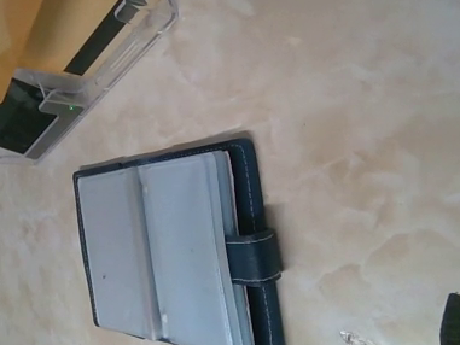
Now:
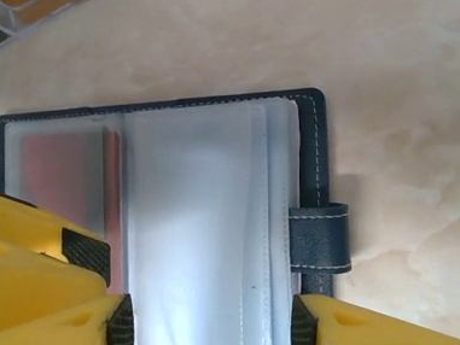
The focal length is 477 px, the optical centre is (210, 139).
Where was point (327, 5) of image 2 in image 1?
[275, 58]
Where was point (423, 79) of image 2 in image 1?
[351, 114]
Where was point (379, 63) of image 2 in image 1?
[317, 103]
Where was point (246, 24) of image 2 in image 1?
[224, 81]
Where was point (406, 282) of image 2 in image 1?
[360, 292]
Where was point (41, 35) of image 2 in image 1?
[104, 104]
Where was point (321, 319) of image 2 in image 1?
on the gripper
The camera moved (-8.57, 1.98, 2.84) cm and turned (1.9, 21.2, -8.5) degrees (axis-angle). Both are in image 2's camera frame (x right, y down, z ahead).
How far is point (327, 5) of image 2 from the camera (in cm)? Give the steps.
In image 1: (275, 58)
Lens distortion: small
Corrected for the turn = (275, 58) rotated by (-1.9, -21.2, 8.5) degrees = (107, 71)
Parallax in x = 107 - 327 = -220 px
Pixels from centre = 107 - 210 = -103 px
Depth = (focal length × move right - pixels from centre × move ahead) / parallax = (477 × (-8.57) - (-103) × 2.84) / (-220) = (-4087.89 - (-292.52)) / (-220) = -3795.37 / (-220) = 17.3 cm
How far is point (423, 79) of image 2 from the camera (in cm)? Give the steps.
In image 1: (351, 114)
Lens distortion: small
Corrected for the turn = (351, 114) rotated by (-1.9, -21.2, 8.5) degrees = (172, 138)
Parallax in x = 172 - 423 = -251 px
Pixels from centre = 172 - 210 = -38 px
Depth = (focal length × move right - pixels from centre × move ahead) / parallax = (477 × (-8.57) - (-38) × 2.84) / (-251) = (-4087.89 - (-107.92)) / (-251) = -3979.97 / (-251) = 15.9 cm
